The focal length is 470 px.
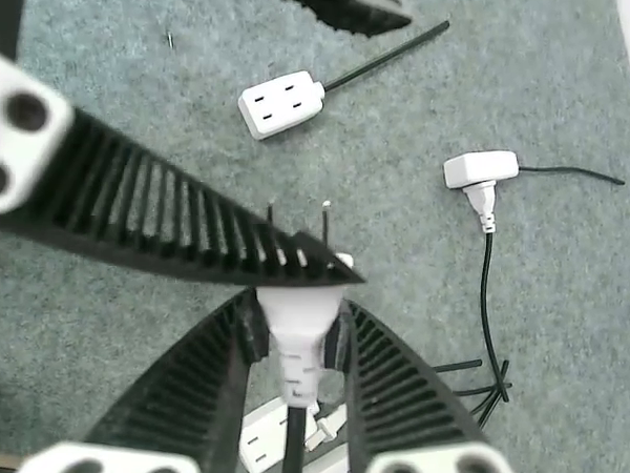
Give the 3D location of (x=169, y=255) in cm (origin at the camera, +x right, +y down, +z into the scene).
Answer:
(-2.4, 0.3, 8.0)

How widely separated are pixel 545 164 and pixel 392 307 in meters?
0.184

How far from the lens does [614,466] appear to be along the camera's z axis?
39.1 cm

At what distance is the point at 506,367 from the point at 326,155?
0.697ft

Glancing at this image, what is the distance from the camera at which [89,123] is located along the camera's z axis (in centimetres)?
7.1

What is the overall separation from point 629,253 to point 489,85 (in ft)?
0.648

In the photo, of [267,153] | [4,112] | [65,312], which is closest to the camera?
[4,112]

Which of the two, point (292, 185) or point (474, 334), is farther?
point (474, 334)

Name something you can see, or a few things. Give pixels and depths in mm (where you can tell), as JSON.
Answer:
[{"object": "white two-prong plug", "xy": [294, 332], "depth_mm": 112}, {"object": "white outlet block", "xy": [280, 104], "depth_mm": 302}, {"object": "short black cord", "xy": [393, 55]}]

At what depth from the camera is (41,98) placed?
0.213ft

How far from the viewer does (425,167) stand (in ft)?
1.162

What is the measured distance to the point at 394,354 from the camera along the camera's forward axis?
102mm

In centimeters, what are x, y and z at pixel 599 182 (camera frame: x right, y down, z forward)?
(24.8, -4.7, 40.8)

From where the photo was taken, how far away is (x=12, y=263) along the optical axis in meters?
0.268

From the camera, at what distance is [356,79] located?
341mm

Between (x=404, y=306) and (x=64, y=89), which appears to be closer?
(x=64, y=89)

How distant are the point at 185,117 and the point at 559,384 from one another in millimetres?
348

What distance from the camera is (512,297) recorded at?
1.217 ft
